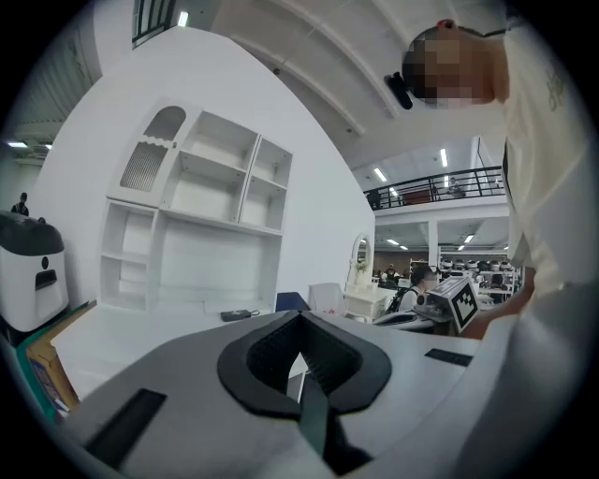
Tell me the distance between the camera and pixel (419, 184). Answer in meters. No need to be exact. Leave out the unit. 3.4
So how far away from us is pixel (361, 166) in this picture in meters? No need to be exact. Leave out the unit. 4.5
what is distance of pixel (253, 227) to the camera
Answer in meters. No need to be exact. Leave out the unit. 0.8
I'd like to know the distance between pixel (361, 166) and pixel (419, 184). Answer in meters. No need to be exact. Leave out the unit. 2.1
Less than 8m between the lens and pixel (396, 216)? yes
Looking at this photo, what's the depth of pixel (363, 177) in meters? No need to be exact. Leave out the unit. 5.0
